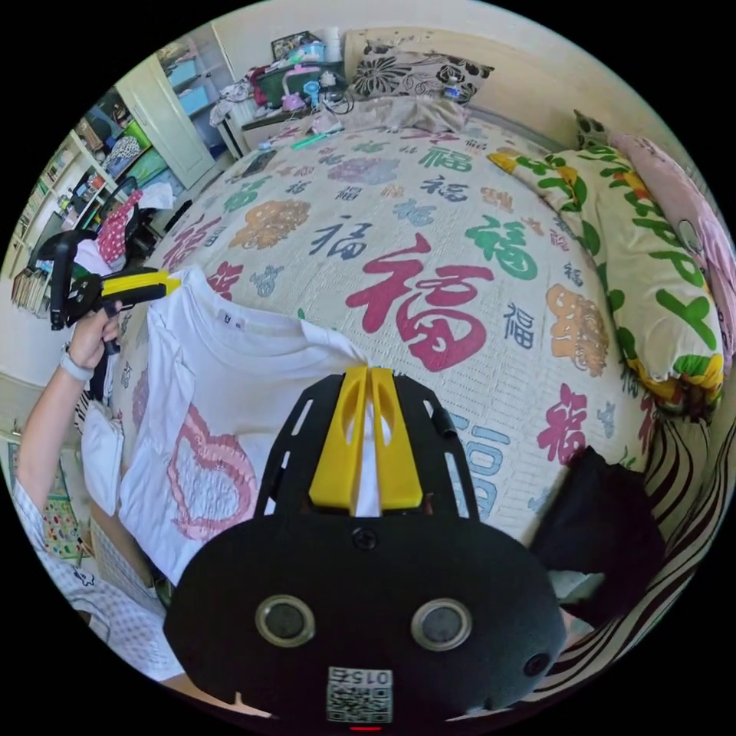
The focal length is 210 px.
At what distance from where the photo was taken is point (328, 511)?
0.057 meters

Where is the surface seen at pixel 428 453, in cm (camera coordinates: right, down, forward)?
(2.1, 2.8, 7.1)

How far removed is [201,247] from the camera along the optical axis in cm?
32.9

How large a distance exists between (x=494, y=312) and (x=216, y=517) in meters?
0.469

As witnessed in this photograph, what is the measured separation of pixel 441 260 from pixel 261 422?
32.0 cm

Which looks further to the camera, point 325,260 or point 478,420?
point 325,260

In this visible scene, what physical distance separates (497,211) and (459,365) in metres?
0.328

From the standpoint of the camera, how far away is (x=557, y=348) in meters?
0.233

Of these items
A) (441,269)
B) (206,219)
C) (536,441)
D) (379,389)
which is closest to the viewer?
(379,389)

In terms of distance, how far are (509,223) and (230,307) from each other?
0.492 meters

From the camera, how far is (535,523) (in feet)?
0.614

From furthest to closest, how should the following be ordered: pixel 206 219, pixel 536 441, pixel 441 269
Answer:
pixel 206 219 > pixel 441 269 > pixel 536 441

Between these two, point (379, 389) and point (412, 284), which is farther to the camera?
point (412, 284)

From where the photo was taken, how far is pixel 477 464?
8.28 inches

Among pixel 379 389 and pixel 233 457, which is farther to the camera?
pixel 233 457

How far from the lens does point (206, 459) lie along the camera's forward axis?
0.232m

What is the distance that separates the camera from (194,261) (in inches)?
12.60

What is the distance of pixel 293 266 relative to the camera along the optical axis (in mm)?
283

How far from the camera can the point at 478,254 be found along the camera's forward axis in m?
0.267

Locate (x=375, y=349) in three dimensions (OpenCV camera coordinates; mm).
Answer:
(7, -29, 243)

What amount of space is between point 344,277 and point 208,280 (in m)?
0.262

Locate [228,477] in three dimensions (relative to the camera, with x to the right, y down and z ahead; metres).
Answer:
(-0.182, 0.132, 0.224)

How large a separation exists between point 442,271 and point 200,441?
41.2cm
